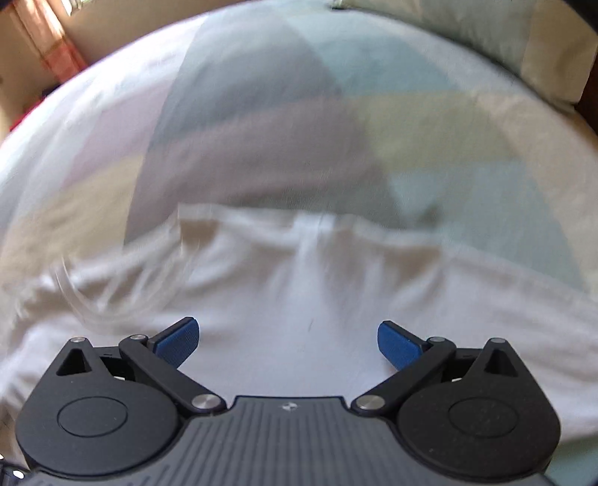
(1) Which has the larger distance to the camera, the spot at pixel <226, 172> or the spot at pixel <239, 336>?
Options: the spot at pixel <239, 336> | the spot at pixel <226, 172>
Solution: the spot at pixel <226, 172>
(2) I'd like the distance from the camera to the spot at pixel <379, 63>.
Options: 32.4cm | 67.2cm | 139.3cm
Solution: 32.4cm
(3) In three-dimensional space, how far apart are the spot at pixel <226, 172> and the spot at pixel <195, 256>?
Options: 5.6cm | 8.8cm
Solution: 8.8cm
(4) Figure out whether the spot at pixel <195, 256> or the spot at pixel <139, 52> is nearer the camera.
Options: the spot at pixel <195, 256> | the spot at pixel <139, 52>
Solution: the spot at pixel <195, 256>
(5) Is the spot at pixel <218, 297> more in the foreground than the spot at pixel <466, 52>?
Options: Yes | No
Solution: Yes
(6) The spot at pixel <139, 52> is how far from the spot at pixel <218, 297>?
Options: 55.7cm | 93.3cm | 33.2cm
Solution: 93.3cm
